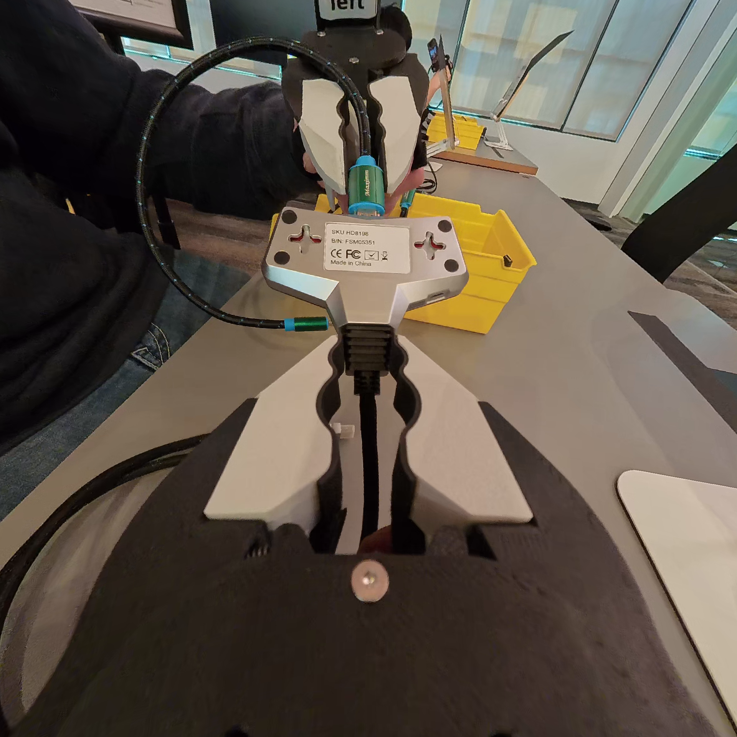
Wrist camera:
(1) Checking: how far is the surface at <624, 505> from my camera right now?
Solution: Approximately 24.3 centimeters.
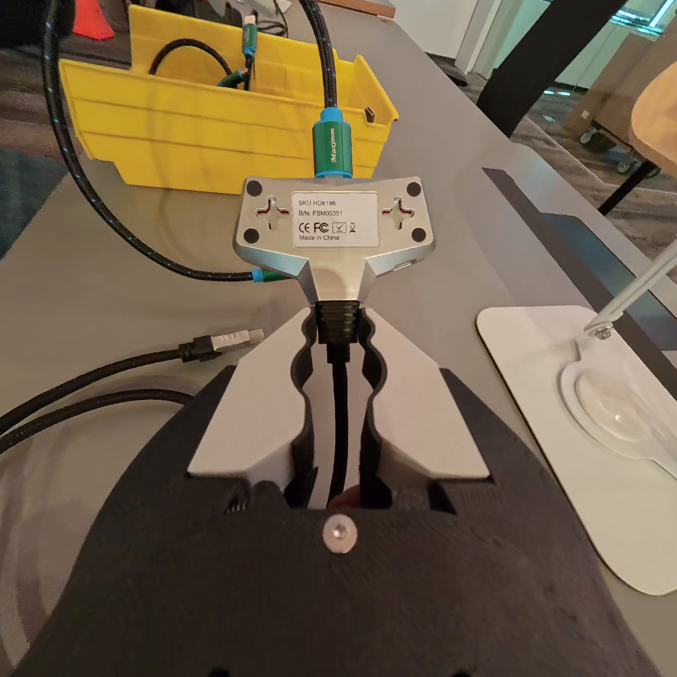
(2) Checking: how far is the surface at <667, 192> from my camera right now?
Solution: Approximately 264.4 centimeters.
